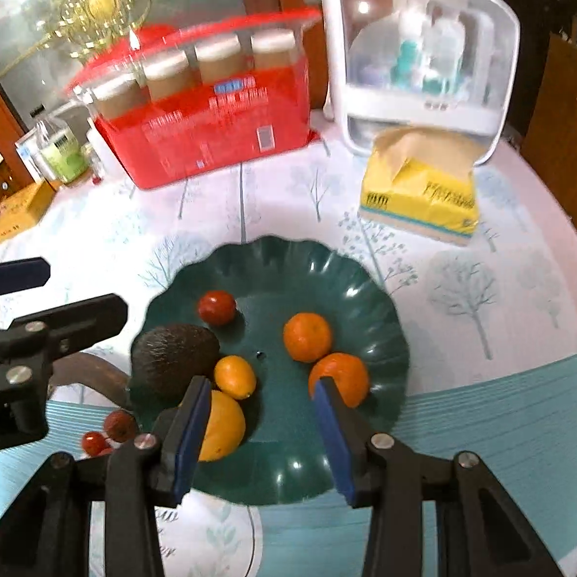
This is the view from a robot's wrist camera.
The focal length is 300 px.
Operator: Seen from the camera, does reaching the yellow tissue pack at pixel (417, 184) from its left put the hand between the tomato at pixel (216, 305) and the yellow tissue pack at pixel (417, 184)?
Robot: yes
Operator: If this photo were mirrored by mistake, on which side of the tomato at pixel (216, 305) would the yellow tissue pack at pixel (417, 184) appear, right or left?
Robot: left
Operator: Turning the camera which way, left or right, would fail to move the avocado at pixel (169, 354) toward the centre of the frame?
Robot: right
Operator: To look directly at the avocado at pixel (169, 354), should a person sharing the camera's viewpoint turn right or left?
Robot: left
